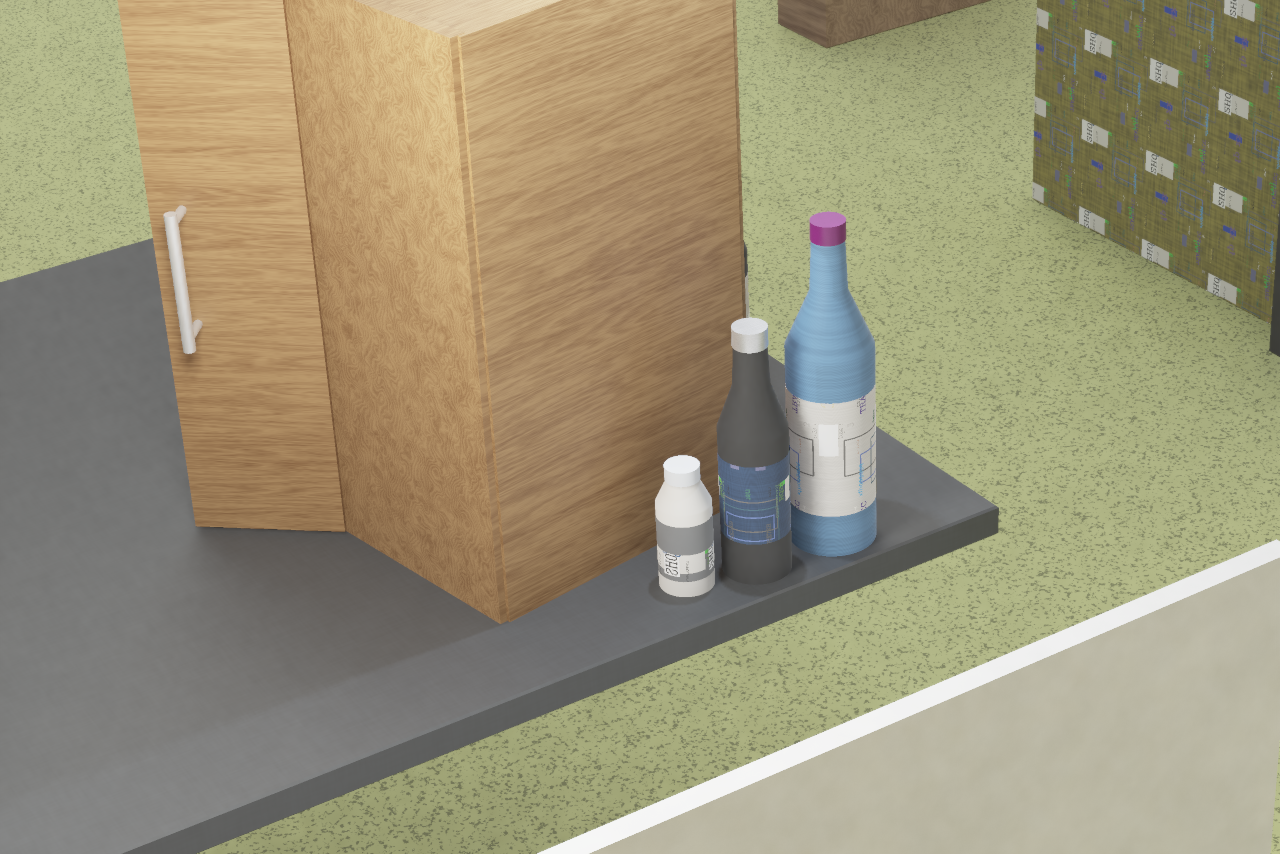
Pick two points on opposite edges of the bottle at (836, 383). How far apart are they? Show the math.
Actual size ≈ 7.5 cm
Edges: (785, 385), (875, 383)
Size in pixels = sqrt((875 - 785)^2 + (385 - 383)^2) = 90 px
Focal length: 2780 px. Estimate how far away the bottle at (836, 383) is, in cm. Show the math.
Distance from the camera = focal length * actual size / size in pixels = 2780 * 7.5 / 90 = 231.7 cm
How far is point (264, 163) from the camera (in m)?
2.284
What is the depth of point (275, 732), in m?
2.201
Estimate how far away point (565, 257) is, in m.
2.219
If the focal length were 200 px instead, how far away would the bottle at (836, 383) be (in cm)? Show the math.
Distance from the camera = focal length * actual size / size in pixels = 200 * 7.5 / 90 = 16.7 cm
